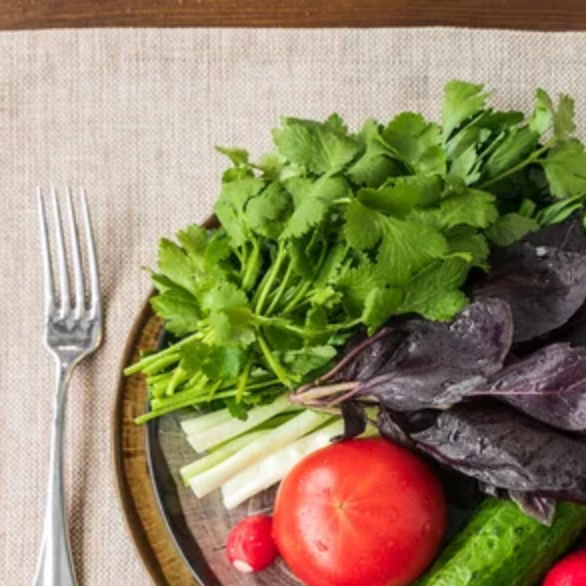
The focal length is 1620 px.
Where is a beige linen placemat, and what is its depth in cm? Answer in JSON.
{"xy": [175, 175], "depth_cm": 74.8}
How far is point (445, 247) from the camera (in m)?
0.627
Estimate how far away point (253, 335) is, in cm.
63.6
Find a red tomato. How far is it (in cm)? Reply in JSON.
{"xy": [359, 519], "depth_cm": 64.9}
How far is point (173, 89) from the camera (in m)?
0.754
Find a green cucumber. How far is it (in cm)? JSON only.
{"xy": [501, 555], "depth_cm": 65.9}
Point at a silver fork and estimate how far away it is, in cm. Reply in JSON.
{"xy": [65, 349], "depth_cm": 73.1}
